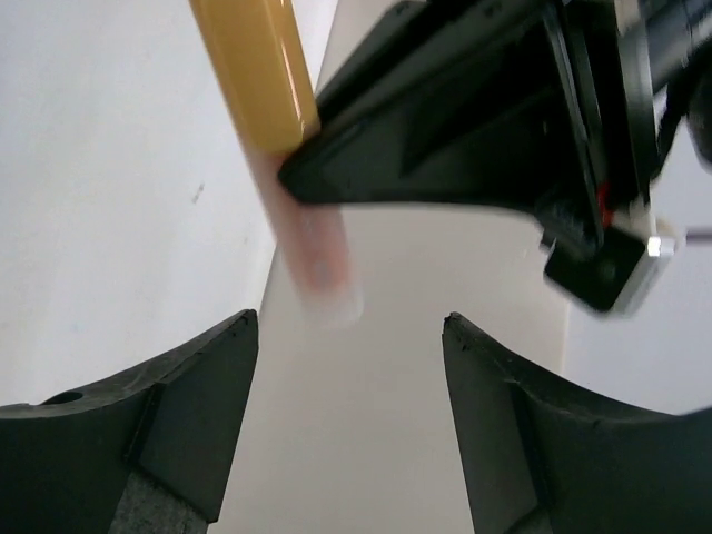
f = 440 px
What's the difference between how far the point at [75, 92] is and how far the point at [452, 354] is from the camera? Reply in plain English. About 14.5cm further away.
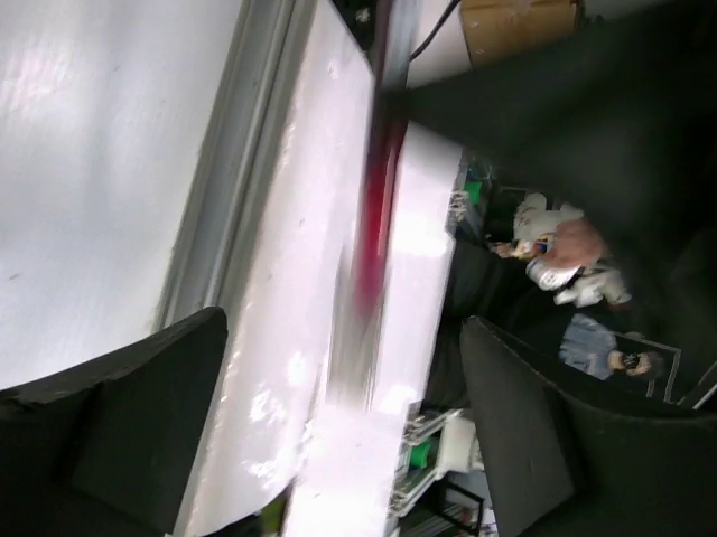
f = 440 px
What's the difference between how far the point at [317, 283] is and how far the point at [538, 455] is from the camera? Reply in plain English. About 31.5cm further away.
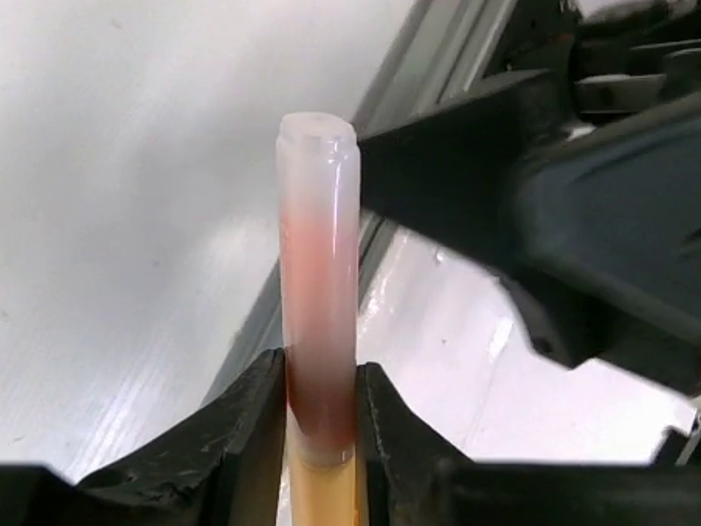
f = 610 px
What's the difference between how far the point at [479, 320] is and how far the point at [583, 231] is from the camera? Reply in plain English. About 36.1cm further away.
